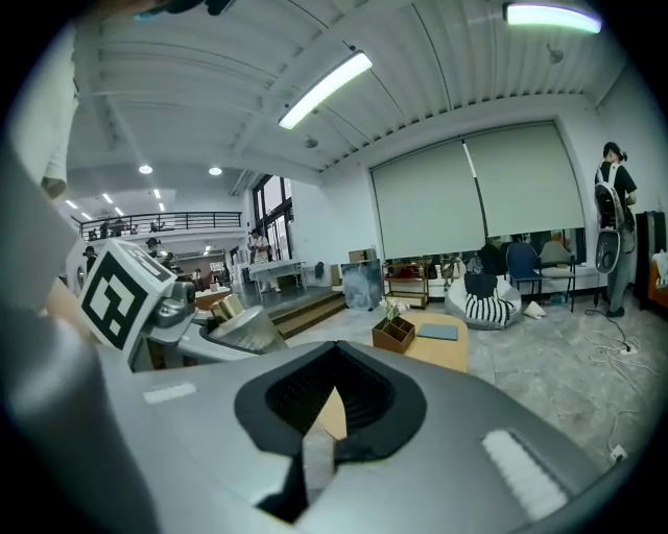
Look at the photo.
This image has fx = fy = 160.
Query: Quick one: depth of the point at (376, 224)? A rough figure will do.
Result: 267 centimetres
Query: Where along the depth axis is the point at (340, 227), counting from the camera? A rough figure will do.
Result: 310 centimetres
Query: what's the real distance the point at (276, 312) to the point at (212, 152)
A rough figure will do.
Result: 253 centimetres
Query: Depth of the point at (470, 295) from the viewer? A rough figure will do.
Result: 149 centimetres
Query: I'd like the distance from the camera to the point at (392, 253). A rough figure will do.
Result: 267 centimetres
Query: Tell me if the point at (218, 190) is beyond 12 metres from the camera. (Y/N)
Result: N
